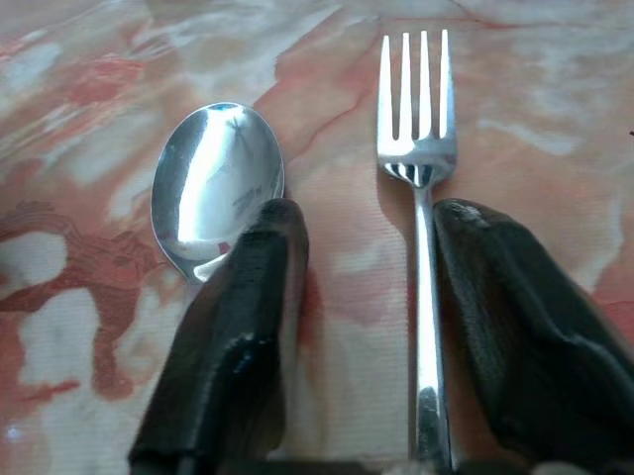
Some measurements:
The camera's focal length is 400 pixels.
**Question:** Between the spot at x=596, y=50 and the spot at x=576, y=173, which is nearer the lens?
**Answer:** spot at x=576, y=173

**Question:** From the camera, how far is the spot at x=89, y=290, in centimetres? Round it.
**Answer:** 11

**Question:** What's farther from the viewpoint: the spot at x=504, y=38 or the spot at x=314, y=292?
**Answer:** spot at x=504, y=38

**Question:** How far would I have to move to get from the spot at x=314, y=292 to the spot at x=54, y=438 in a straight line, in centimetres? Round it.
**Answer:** 7

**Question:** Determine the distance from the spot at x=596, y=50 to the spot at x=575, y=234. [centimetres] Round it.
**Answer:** 10

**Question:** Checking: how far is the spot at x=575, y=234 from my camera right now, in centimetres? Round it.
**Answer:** 10

